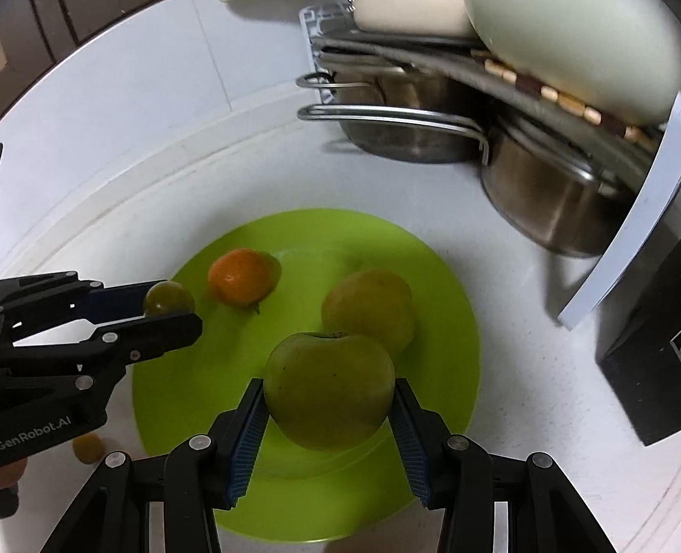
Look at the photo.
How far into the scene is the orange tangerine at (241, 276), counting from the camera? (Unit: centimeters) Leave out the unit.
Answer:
17.5
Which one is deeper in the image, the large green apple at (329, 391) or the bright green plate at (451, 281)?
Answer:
bright green plate
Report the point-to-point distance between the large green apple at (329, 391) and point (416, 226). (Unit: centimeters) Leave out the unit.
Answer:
17.8
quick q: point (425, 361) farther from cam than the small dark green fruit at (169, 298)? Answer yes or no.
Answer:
Yes
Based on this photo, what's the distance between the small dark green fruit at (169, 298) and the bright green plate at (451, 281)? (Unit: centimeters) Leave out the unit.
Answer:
15.7
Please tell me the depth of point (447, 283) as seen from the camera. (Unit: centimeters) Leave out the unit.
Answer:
17.3
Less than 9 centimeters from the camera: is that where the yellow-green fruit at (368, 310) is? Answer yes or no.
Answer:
No
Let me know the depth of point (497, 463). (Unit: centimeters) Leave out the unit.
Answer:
6.2
